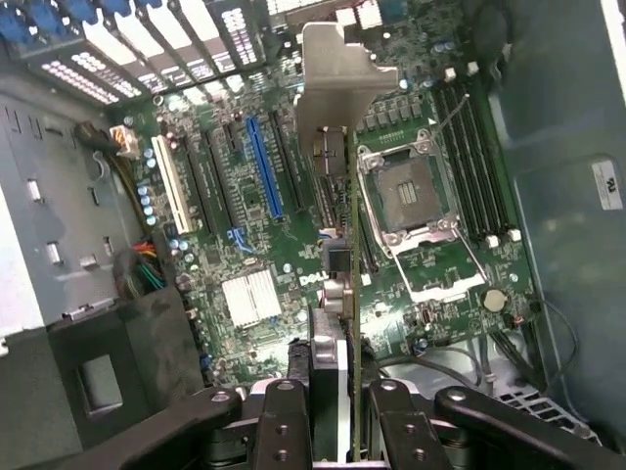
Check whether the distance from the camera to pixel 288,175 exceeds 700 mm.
no
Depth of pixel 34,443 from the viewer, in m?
0.200 m
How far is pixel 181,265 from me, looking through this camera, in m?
0.345 m
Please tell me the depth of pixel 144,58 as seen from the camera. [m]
0.275 m
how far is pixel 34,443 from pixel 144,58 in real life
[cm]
25.0 cm
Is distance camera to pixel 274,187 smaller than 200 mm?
no
